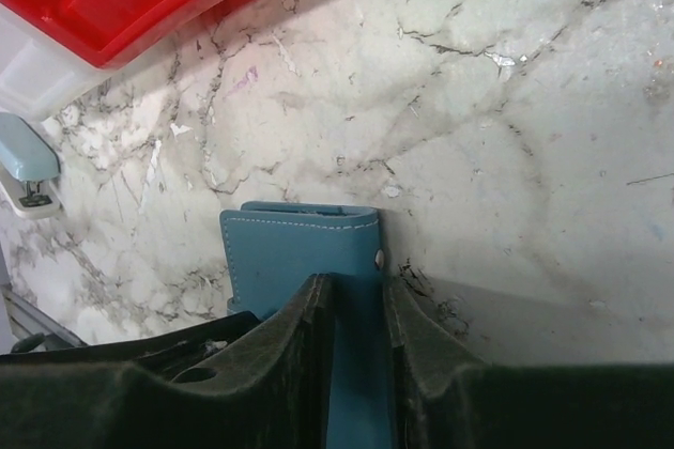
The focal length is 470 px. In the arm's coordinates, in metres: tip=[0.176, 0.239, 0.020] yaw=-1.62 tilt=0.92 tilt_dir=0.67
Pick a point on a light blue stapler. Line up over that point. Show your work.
Light blue stapler: at (20, 159)
Spot straight below the gripper: (358, 286)
Error right in the picture ≈ -0.314 m
Error up in the picture ≈ 0.030 m
Picture right, in the arm's axes = (cos(yaw), sin(yaw)) = (cos(-1.62), sin(-1.62)) = (-0.049, -0.999)
Picture up, in the arm's axes = (-sin(yaw), cos(yaw)) = (0.999, -0.049)
Move = error right × picture right + error up × picture up = -0.314 × (-0.049, -0.999) + 0.030 × (0.999, -0.049) = (0.045, 0.312) m
Goal = tip + move = (0.176, 0.239) + (0.045, 0.312) = (0.221, 0.551) m
Length of the move = √(0.045² + 0.312²) = 0.315 m
Lined up before moving (within 0.02 m)? 0.315 ≥ 0.02, so no
